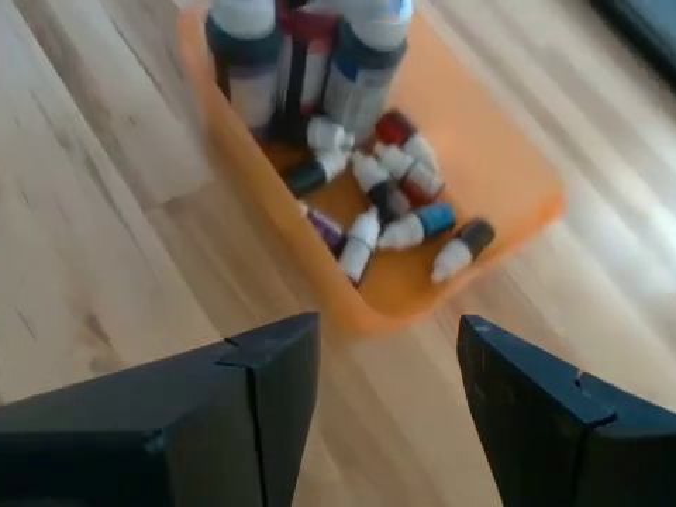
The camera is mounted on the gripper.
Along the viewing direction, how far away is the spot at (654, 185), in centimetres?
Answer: Roughly 32.9 cm from the viewpoint.
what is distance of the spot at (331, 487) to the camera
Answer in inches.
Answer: 8.6 in, roughly.
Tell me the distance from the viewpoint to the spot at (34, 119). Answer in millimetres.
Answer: Estimated at 262 mm.
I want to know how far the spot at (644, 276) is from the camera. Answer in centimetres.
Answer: Its depth is about 29.7 cm.
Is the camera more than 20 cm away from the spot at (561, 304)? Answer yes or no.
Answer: yes
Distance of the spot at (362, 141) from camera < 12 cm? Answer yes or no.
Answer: no
